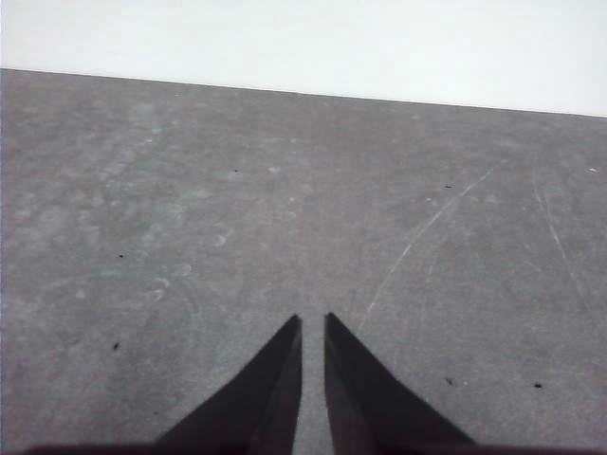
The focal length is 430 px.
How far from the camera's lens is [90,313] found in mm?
273

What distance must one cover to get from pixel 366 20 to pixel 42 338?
22.72 inches

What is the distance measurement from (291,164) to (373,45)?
0.288 m

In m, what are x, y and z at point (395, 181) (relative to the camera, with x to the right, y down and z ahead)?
(0.092, -0.048, 0.462)

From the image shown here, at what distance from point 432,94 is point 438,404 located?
55.6cm

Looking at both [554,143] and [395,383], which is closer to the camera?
[395,383]

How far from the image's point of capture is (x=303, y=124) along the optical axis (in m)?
0.582

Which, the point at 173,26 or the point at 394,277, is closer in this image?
the point at 394,277

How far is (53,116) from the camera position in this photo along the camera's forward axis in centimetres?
53.6

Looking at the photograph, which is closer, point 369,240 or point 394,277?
point 394,277

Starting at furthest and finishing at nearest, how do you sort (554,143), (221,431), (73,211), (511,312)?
1. (554,143)
2. (73,211)
3. (511,312)
4. (221,431)

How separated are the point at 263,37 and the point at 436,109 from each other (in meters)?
0.290

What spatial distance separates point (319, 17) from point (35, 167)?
42.8cm

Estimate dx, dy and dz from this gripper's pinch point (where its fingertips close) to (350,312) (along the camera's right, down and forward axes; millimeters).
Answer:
(26, 29, 169)

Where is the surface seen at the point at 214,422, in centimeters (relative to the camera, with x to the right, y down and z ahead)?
(-1.6, 3.3, 7.2)

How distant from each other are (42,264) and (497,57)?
649mm

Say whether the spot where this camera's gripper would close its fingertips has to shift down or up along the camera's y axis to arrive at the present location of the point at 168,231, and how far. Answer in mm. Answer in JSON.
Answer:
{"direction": "up", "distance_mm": 25}

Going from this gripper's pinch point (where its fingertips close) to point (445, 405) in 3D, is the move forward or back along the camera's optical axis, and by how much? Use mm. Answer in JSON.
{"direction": "forward", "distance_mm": 116}

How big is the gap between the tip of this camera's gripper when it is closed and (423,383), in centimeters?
15.5

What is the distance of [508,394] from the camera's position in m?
0.248

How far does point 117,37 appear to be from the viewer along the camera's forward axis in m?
0.652

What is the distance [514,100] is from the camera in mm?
687

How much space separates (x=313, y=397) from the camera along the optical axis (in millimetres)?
236

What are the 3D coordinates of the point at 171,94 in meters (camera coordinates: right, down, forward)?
(-0.208, -0.196, 0.638)

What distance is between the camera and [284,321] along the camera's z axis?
281 millimetres

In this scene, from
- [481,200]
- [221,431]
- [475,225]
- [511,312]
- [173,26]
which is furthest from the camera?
[173,26]

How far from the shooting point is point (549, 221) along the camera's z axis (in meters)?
0.417
